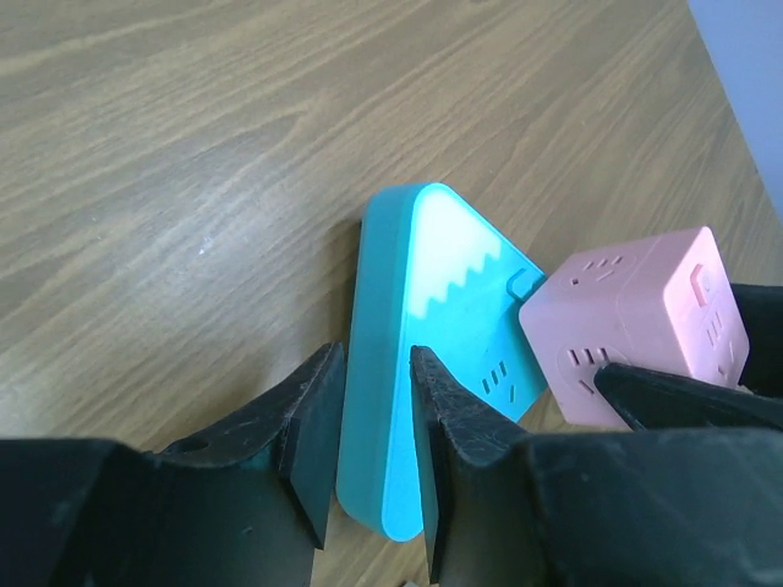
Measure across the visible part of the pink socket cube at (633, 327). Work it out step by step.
True span ≈ 7.8 cm
Endpoints: (538, 360), (731, 295)
Apparent span = √((731 - 538)² + (360 - 295)²) = 204 px
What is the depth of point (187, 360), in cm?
17.0
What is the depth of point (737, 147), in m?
0.467
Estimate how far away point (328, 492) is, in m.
0.117
